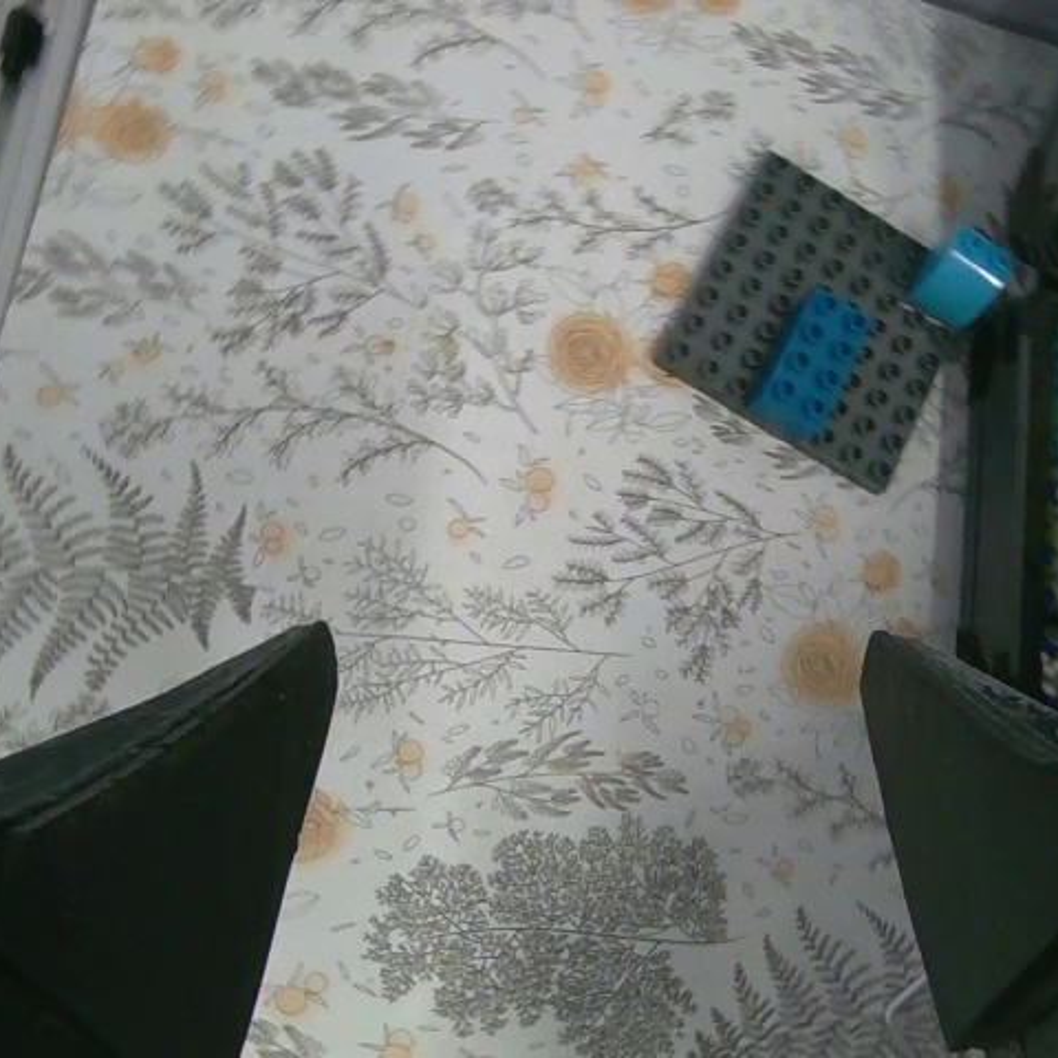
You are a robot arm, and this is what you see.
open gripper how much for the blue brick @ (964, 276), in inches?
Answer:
approx. 1.5 in
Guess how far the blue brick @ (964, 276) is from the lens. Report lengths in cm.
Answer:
approx. 45.3 cm
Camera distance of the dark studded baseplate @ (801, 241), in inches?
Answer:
approx. 18.3 in
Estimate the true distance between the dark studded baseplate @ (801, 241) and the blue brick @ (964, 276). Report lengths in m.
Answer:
approx. 0.080 m
